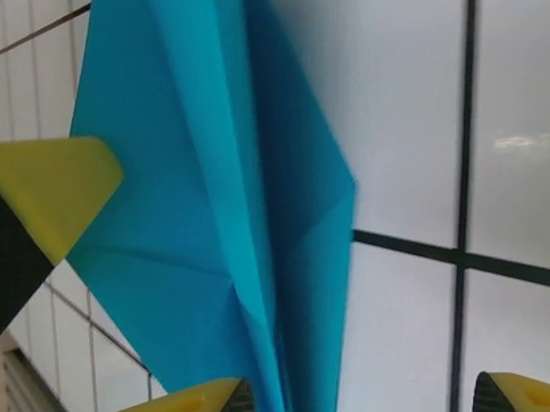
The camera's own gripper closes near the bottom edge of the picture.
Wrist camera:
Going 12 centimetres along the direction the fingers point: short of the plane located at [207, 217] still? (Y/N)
N

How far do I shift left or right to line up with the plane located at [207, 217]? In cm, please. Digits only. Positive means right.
-4.9

